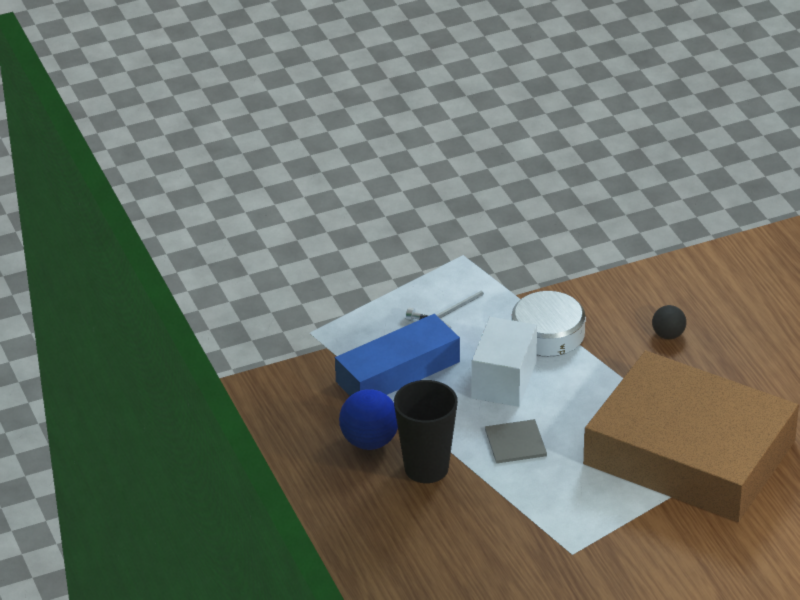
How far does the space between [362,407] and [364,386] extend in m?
0.08

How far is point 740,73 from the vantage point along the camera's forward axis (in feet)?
15.62

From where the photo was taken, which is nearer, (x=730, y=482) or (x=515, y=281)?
(x=730, y=482)

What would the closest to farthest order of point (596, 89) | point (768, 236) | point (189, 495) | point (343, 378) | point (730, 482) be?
point (189, 495)
point (730, 482)
point (343, 378)
point (768, 236)
point (596, 89)

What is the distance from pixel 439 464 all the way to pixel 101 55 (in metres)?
1.96

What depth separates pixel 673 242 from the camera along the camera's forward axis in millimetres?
4408

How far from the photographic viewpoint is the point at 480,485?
120.71 inches

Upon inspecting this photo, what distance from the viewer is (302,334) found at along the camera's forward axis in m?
4.25

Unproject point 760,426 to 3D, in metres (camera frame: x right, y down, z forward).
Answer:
(0.392, 0.138, 3.050)

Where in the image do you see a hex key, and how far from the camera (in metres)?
(459, 305), 3.297 metres

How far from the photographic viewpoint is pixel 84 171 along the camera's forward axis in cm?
261.1

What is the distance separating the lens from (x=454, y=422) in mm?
3033

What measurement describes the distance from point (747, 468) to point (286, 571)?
0.88m

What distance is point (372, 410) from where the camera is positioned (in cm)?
307.1

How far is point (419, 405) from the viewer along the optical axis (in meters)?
3.07

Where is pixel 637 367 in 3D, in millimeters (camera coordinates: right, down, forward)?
(265, 75, 3128)

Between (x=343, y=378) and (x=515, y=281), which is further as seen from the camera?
(x=515, y=281)

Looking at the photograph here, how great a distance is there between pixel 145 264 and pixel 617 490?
0.76 meters

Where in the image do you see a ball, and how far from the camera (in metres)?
(368, 419), 3.069 metres
